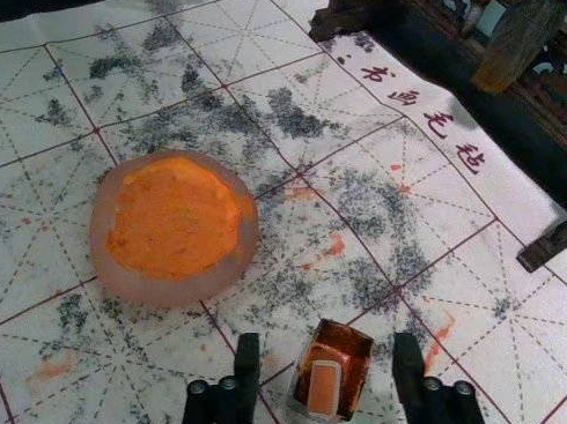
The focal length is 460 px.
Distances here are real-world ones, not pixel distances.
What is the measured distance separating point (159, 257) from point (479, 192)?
0.22m

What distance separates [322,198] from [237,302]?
88 mm

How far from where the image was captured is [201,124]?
324 millimetres

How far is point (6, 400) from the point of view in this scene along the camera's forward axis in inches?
8.54

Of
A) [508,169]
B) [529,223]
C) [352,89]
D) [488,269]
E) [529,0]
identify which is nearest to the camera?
[529,0]

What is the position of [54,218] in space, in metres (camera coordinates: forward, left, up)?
(0.271, 0.133, -0.004)

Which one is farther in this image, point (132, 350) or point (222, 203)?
point (222, 203)

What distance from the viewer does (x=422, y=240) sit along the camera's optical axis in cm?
28.5

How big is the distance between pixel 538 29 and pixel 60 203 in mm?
294

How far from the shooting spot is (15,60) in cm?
33.7

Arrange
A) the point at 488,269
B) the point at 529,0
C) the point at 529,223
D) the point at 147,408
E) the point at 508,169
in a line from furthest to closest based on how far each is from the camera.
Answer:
1. the point at 508,169
2. the point at 529,223
3. the point at 488,269
4. the point at 529,0
5. the point at 147,408

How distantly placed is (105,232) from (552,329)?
0.861ft

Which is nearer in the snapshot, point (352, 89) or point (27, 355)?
point (27, 355)

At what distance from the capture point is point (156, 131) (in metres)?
0.32

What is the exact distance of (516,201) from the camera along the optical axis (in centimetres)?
31.2

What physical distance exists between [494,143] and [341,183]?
0.13 meters

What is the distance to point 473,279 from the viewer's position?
0.904 feet

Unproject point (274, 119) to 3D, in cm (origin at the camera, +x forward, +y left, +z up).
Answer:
(33.4, 0.6, 6.8)

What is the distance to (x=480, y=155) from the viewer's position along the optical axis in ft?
1.08

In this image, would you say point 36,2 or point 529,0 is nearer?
point 529,0

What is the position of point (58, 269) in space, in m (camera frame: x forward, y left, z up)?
(0.255, 0.123, -0.032)

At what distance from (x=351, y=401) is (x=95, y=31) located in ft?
1.10

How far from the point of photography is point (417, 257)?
279 mm
